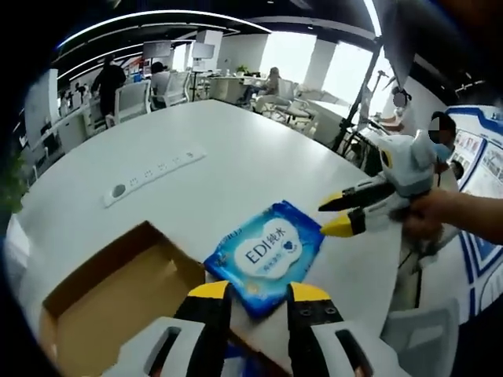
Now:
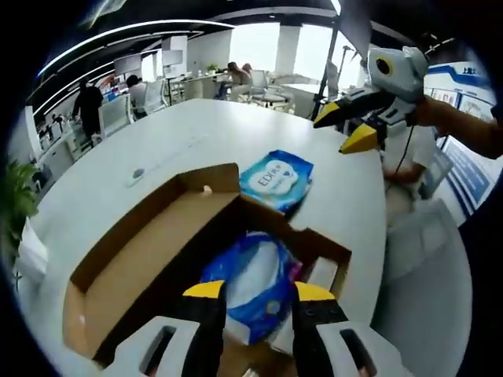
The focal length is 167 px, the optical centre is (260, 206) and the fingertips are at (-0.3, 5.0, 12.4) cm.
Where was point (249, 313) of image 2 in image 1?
out of view
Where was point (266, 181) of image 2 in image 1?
[257, 256]
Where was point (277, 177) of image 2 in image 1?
[273, 250]
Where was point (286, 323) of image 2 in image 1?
out of view
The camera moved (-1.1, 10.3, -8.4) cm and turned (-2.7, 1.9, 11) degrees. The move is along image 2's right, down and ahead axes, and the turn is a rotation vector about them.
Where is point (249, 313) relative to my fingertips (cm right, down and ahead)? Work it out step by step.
Same point in image 1: out of view, so can't triangulate
Depth by eye ≈ 14.8 cm
Right of the camera ≈ -1.1 cm
Down from the camera ≈ 11.2 cm
From the fingertips = (right, down, depth) - fingertips = (-1.1, 11.2, 14.8) - (-0.3, 5.0, 12.4) = (-0.8, 6.2, 2.4) cm
Between the fingers? no
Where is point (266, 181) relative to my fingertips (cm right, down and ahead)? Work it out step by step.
Same point in image 1: (257, 256)
Lens distortion: small
Corrected for the turn = (257, 256) rotated by (2.7, -1.9, -11) degrees = (260, 248)
Shift in y = 248 - 181 = 67 px
Pixels from centre = 248 - 206 = 42 px
Depth = (focal length × move down - pixels from centre × move ahead) / shift = (167 × 10.3 - 42 × (-8.4)) / 67 = (1720.1 - (-352.8)) / 67 = 2072.9 / 67 = 30.9 cm
Right of the camera = (x - centre x) × depth / focal length = (266 - 260) × 30.9 / 167 = 1.1 cm
Down from the camera = (y - centre y) × depth / focal length = (181 - 206) × 30.9 / 167 = -4.6 cm
From the fingertips = (right, down, depth) - fingertips = (1.1, -4.6, 30.9) - (-0.3, 5.0, 12.4) = (1.4, -9.6, 18.5) cm
Between the fingers? no
